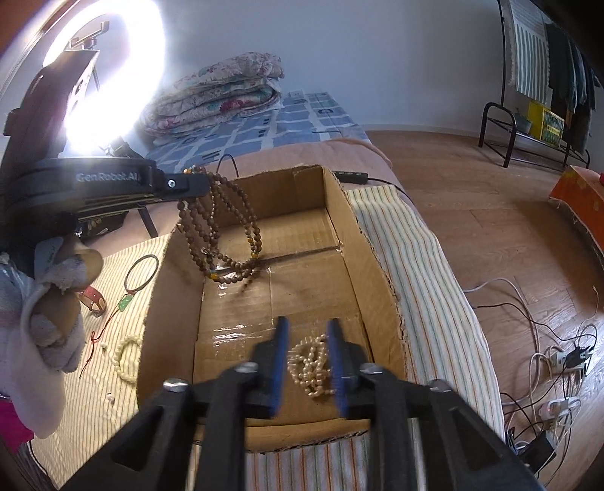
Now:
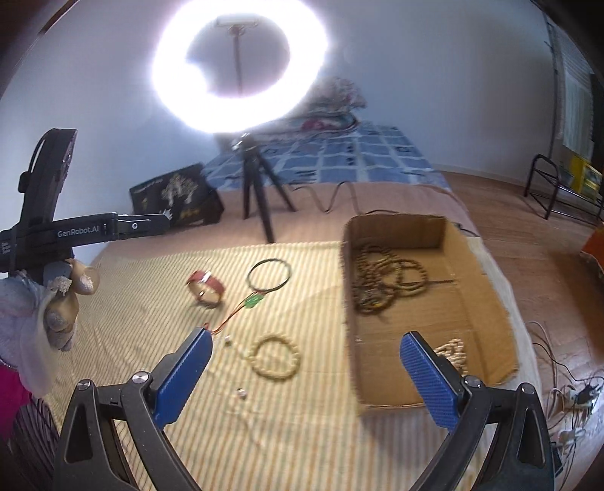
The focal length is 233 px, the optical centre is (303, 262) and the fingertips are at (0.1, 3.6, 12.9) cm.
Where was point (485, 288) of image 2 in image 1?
[366, 252]
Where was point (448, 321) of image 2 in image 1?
[326, 304]
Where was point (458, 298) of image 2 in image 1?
[343, 270]
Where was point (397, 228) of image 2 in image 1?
[262, 191]
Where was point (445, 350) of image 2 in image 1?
[303, 352]
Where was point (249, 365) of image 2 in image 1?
[115, 370]
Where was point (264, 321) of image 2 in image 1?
[128, 324]
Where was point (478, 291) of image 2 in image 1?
[360, 257]
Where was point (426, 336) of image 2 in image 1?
[290, 328]
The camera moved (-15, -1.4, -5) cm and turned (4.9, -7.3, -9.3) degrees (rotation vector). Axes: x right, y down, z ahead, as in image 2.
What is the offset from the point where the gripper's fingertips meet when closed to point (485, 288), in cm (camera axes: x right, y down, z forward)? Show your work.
Match in image 1: (366, 252)
Lens distortion: too large to triangulate
Estimated depth ≈ 21.4 cm
Right of the camera ≈ 21.7 cm
Down from the camera ≈ 3.1 cm
From the fingertips = (right, down, depth) - fingertips = (21.7, 3.1, 21.4) - (0.1, 3.6, 12.9) = (21.6, -0.5, 8.5) cm
Between the fingers? no
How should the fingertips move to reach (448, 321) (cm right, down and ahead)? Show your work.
Match in image 1: (326, 304)
Lens distortion: too large to triangulate
Estimated depth ≈ 24.6 cm
Right of the camera ≈ 18.2 cm
Down from the camera ≈ 7.5 cm
From the fingertips = (right, down, depth) - fingertips = (18.2, 7.5, 24.6) - (0.1, 3.6, 12.9) = (18.1, 3.9, 11.7) cm
Between the fingers? no
